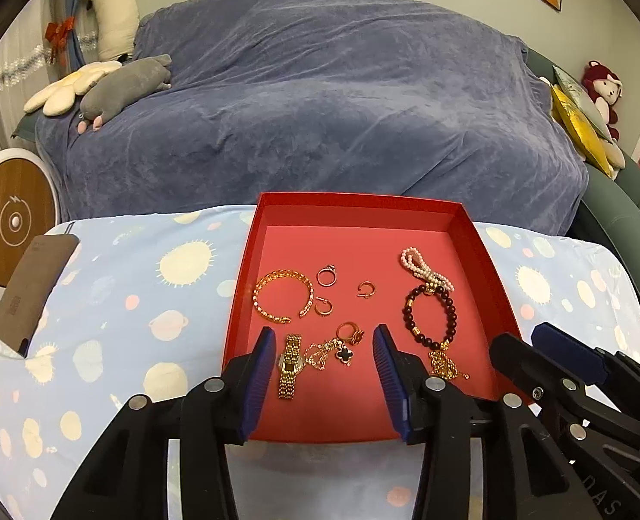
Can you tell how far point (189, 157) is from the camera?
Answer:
The depth of point (189, 157) is 671mm.
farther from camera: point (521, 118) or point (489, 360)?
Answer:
For point (521, 118) versus point (489, 360), the deeper object is point (521, 118).
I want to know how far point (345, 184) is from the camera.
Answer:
The distance from the camera to point (345, 184) is 723mm.
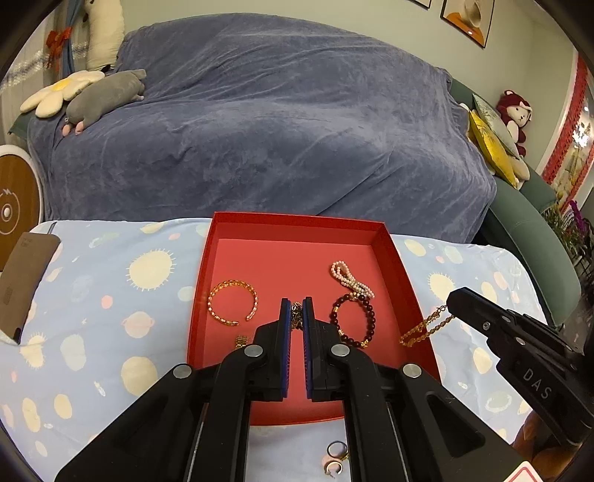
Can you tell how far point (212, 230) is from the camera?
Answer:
The depth of point (212, 230) is 272mm.
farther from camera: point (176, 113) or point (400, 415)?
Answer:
For point (176, 113) versus point (400, 415), the deeper object is point (176, 113).
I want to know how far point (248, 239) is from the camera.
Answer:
The distance from the camera to point (248, 239) is 319mm.
